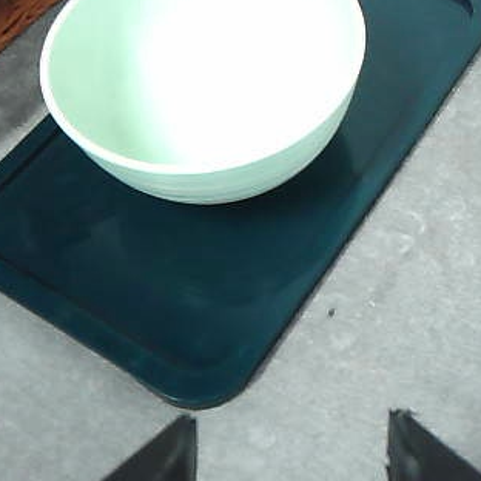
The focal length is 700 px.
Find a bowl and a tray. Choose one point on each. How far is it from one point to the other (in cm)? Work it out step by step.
Bowl: pixel (199, 70), depth ≈ 33.8 cm
Tray: pixel (181, 293), depth ≈ 29.9 cm
Offset across the image ≈ 10.7 cm
Depth offset = 33.8 - 29.9 = 3.9 cm
Total distance = √(offset across the image² + depth offset²) = √(10.7² + 3.9²) = 11.4 cm
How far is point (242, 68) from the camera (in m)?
0.339
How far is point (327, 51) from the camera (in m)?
0.309
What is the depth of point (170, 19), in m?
0.330
